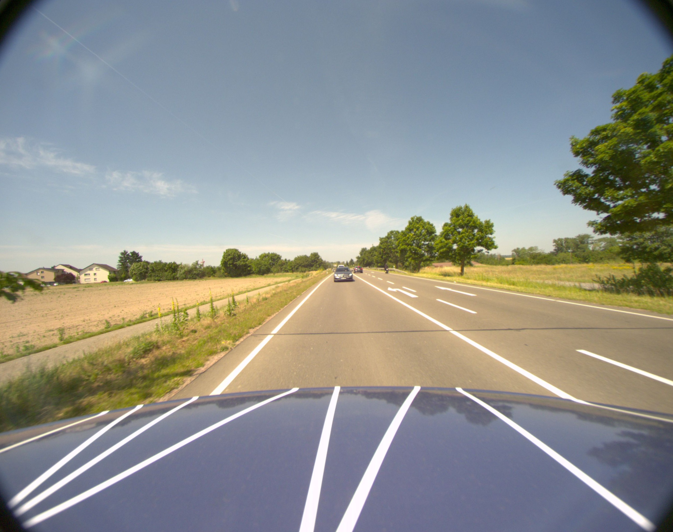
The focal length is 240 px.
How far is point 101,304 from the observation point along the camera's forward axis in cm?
2406

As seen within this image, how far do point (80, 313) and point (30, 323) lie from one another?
343 centimetres

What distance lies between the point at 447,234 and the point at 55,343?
28239 millimetres

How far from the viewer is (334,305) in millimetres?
10039

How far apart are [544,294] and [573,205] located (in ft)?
15.0

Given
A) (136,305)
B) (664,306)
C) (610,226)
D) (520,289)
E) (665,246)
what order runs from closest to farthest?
(664,306) → (610,226) → (520,289) → (136,305) → (665,246)

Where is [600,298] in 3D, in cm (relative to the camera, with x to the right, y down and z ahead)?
(1049, 118, 944)

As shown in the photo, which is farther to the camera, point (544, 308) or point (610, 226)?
point (610, 226)

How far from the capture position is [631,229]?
919 centimetres

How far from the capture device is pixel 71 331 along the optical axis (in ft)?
41.3

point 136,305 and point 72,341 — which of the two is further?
point 136,305

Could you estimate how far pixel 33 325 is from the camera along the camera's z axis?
14.6 meters

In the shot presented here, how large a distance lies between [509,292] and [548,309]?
16.4 ft

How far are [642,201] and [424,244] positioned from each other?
2898cm

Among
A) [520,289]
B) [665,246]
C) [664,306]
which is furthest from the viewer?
[665,246]

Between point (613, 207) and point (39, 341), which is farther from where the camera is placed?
point (39, 341)

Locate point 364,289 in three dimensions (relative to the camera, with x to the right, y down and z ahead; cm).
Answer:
(178, 140, 1588)

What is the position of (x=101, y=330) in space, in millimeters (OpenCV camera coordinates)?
(-12813, 3367, 12827)

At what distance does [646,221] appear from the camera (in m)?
9.34

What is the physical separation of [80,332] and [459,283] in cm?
2371

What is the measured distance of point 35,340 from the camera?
11096 mm

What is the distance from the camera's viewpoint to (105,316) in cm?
1665

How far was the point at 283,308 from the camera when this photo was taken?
9474 mm
